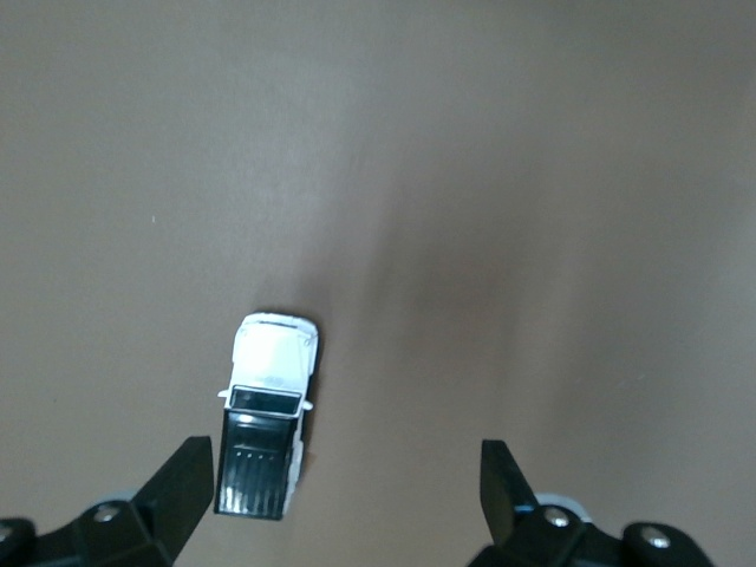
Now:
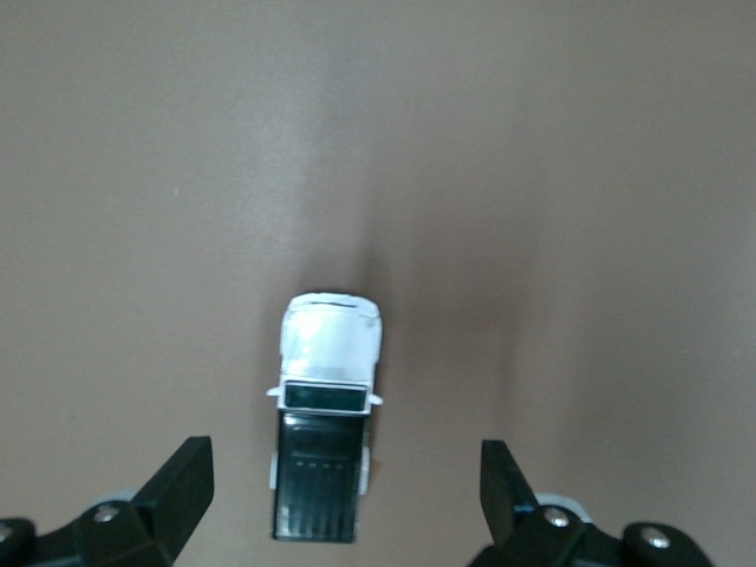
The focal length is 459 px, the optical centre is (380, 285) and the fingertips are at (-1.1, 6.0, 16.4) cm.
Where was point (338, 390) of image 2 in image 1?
[276, 396]
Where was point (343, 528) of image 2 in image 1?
[273, 508]
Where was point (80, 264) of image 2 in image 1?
[68, 273]
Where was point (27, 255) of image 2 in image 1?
[23, 263]
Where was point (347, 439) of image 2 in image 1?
[280, 436]
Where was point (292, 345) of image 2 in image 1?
[241, 356]
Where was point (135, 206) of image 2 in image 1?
[117, 228]
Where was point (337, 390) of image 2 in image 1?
[275, 395]
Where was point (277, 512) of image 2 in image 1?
[219, 491]
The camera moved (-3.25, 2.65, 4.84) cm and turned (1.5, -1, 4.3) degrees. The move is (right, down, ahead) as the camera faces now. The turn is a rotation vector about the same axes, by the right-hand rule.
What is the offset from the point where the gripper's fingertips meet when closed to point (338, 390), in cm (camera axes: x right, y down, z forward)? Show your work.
Match in image 1: (276, 396)
Lens distortion: small
Corrected for the turn = (276, 396) rotated by (-1.5, 1, -4.3) degrees = (293, 416)
Disparity in x = 293 − 338 = -45 px
Pixels from centre = 293 − 380 = -87 px
Depth = (focal length × move right − pixels from centre × move ahead) ÷ disparity = (459 × (-3.25) − (-87) × 4.84) ÷ (-45) = (-1491.75 − (-421.08)) ÷ (-45) = -1070.67 ÷ (-45) = 23.8 cm
Right of the camera = (x − centre x) × depth ÷ focal length = (338 − 380) × 23.8 ÷ 459 = -2.2 cm
Down from the camera = (y − centre y) × depth ÷ focal length = (390 − 285) × 23.8 ÷ 459 = 5.4 cm
Offset = (right, down, depth) − fingertips = (-2.2, 5.4, 23.8) − (-1.1, 6.0, 16.4) = (-1.1, -0.6, 7.4) cm
Would closing now pinch that exact spot? no
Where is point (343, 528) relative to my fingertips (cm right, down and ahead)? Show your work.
Match in image 1: (273, 508)
Lens distortion: small
Corrected for the turn = (273, 508) rotated by (-1.5, 1, -4.3) degrees = (298, 529)
Disparity in x = 298 − 343 = -45 px
Pixels from centre = 298 − 380 = -82 px
Depth = (focal length × move right − pixels from centre × move ahead) ÷ disparity = (459 × (-3.25) − (-82) × 4.84) ÷ (-45) = (-1491.75 − (-396.88)) ÷ (-45) = -1094.87 ÷ (-45) = 24.3 cm
Right of the camera ≈ -2.0 cm
Down from the camera ≈ 13.1 cm
Offset = (right, down, depth) − fingertips = (-2.0, 13.1, 24.3) − (-1.1, 6.0, 16.4) = (-0.9, 7.1, 7.9) cm
Would closing now pinch that exact spot? no
